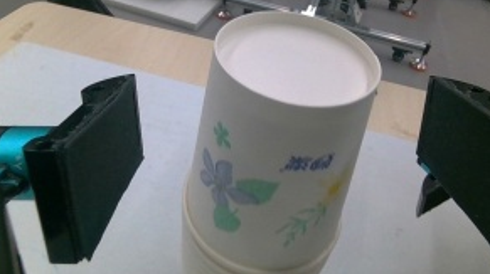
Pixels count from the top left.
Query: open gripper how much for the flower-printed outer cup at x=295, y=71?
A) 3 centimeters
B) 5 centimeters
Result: B
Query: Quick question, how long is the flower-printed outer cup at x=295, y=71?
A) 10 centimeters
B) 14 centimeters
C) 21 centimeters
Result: A
